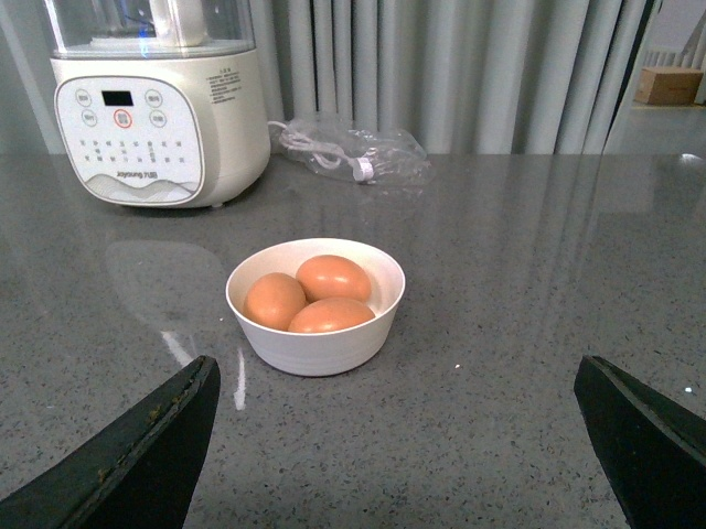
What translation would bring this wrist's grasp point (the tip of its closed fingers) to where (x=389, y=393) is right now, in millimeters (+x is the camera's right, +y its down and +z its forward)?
(14, 53, 166)

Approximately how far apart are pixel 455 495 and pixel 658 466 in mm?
154

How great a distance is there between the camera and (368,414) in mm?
253

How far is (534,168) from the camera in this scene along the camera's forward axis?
652mm

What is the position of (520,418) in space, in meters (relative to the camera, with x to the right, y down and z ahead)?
(0.095, 0.085, 0.249)

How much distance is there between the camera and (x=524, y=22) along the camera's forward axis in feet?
2.049

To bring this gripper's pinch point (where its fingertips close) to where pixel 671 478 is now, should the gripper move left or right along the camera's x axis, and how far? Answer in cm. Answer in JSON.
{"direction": "right", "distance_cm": 4.5}

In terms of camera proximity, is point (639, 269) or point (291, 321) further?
point (639, 269)

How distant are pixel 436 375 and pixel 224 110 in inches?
13.71

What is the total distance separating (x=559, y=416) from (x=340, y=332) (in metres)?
0.135

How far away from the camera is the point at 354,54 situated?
0.666 metres

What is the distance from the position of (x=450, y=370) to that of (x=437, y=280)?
11.2cm

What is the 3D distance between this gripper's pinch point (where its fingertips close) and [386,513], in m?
0.137

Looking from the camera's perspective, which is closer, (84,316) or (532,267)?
(84,316)

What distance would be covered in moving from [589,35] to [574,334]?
54.1 centimetres

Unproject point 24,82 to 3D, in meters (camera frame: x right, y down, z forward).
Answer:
(-0.526, -0.301, 0.695)

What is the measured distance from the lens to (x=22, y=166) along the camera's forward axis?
687 mm

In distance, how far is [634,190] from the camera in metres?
0.569

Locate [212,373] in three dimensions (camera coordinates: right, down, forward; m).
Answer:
(-0.032, 0.023, 0.098)

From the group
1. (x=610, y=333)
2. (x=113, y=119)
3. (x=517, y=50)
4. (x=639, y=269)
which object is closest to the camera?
(x=610, y=333)

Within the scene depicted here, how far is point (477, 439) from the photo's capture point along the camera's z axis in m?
0.238

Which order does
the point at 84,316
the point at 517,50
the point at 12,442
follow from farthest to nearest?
the point at 517,50
the point at 84,316
the point at 12,442

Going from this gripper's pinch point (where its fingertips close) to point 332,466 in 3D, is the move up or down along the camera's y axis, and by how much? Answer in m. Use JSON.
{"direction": "down", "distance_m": 0.078}

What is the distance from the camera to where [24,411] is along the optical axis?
0.256 metres

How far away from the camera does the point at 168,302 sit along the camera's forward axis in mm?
354

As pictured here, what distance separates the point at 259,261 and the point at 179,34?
0.271 m

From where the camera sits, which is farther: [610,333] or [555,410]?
[610,333]
